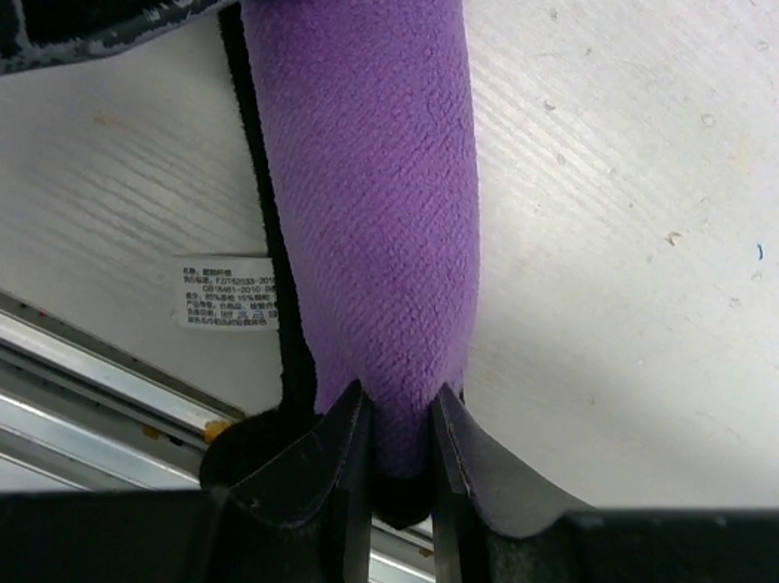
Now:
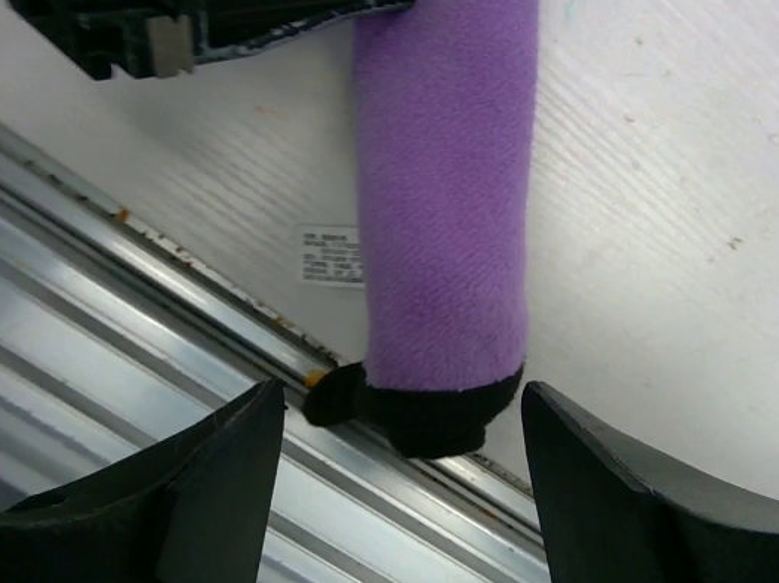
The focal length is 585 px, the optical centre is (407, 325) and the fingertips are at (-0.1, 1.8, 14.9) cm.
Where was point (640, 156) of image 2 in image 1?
[565, 148]
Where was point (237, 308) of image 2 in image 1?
[109, 360]
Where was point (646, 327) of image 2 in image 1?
[585, 339]
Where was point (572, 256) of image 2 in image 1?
[496, 268]
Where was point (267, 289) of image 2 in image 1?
[140, 337]
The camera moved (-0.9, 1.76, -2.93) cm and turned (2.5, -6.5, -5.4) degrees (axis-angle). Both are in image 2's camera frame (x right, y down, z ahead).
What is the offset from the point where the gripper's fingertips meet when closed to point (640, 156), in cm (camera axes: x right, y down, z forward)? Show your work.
Match in image 1: (565, 148)
Lens distortion: small
With the camera's turn undone = (565, 148) rotated by (-2.5, 6.5, 5.4) degrees = (652, 188)
Parallax in y = 188 − 156 = 32 px
Pixels from centre = 188 − 325 = -137 px
Depth = (focal length × move down − pixels from centre × move ahead) ÷ parallax = (585 × 1.76 − (-137) × (-2.93)) ÷ 32 = (1029.6 − 401.41) ÷ 32 = 628.19 ÷ 32 = 19.6 cm
Right of the camera = (x − centre x) × depth ÷ focal length = (640 − 407) × 19.6 ÷ 585 = 7.8 cm
Down from the camera = (y − centre y) × depth ÷ focal length = (156 − 325) × 19.6 ÷ 585 = -5.7 cm
Offset = (right, down, depth) − fingertips = (7.8, -5.7, 19.6) − (-0.1, 1.8, 14.9) = (7.9, -7.5, 4.7) cm
Between the fingers? no
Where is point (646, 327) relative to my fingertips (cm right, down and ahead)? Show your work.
Match in image 1: (585, 339)
Lens distortion: small
With the camera's turn undone = (585, 339) rotated by (-2.5, 6.5, 5.4) degrees = (657, 386)
Parallax in y = 386 − 327 = 59 px
Pixels from centre = 386 − 325 = 61 px
Depth = (focal length × move down − pixels from centre × move ahead) ÷ parallax = (585 × 1.76 − 61 × (-2.93)) ÷ 59 = (1029.6 − (-178.73)) ÷ 59 = 1208.33 ÷ 59 = 20.5 cm
Right of the camera = (x − centre x) × depth ÷ focal length = (646 − 407) × 20.5 ÷ 585 = 8.4 cm
Down from the camera = (y − centre y) × depth ÷ focal length = (327 − 325) × 20.5 ÷ 585 = 0.1 cm
Offset = (right, down, depth) − fingertips = (8.4, 0.1, 20.5) − (-0.1, 1.8, 14.9) = (8.5, -1.7, 5.6) cm
Between the fingers? no
